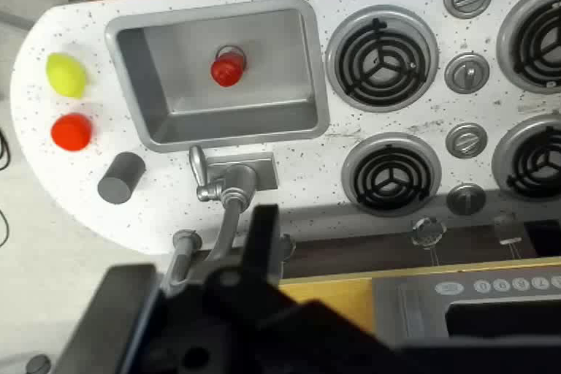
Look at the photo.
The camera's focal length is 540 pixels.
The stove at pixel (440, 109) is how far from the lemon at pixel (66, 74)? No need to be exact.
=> Roughly 45 cm.
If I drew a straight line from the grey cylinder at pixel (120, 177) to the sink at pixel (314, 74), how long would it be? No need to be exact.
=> Roughly 27 cm.
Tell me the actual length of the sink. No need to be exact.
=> Roughly 25 cm.
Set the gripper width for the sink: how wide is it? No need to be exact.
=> Roughly 18 cm.
